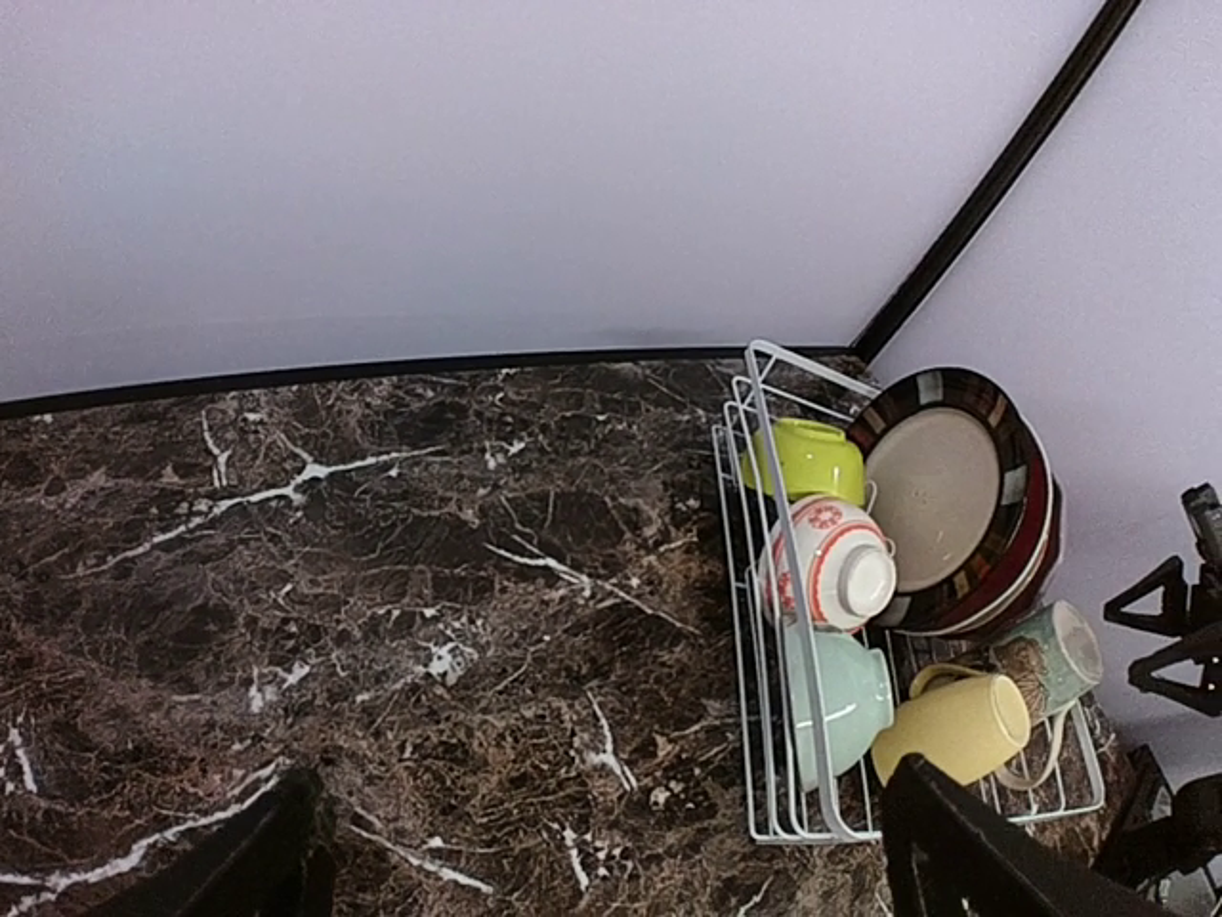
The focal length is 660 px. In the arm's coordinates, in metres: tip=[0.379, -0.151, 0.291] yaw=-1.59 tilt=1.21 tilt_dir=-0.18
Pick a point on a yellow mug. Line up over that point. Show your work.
Yellow mug: pixel (969, 725)
Where the gripper would land: (399, 905)
Gap right in the picture ≈ 0.339 m
Gap up in the picture ≈ 0.100 m
Picture right, in the arm's axes = (cos(yaw), sin(yaw)) = (cos(-1.59), sin(-1.59)) = (-0.019, -1.000)
Picture up, in the arm's axes = (-sin(yaw), cos(yaw)) = (1.000, -0.019)
Move = gap right × picture right + gap up × picture up = 0.339 × (-0.019, -1.000) + 0.100 × (1.000, -0.019) = (0.094, -0.341) m
Target = tip + move = (0.379, -0.151) + (0.094, -0.341) = (0.473, -0.492) m
Length of the move = √(0.094² + (-0.341)²) = 0.354 m
Lined up already (within 0.02 m)? 0.354 ≥ 0.02, so no
